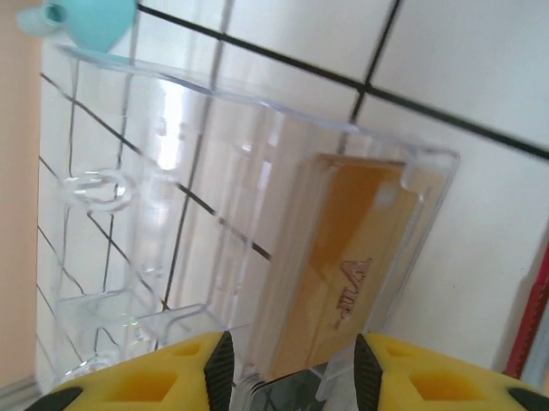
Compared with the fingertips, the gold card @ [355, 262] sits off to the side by twenty-two millimetres right.
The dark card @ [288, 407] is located eighty-two millimetres from the end effector's fingertips.
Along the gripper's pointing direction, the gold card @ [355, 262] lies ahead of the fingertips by thirty-nine millimetres.
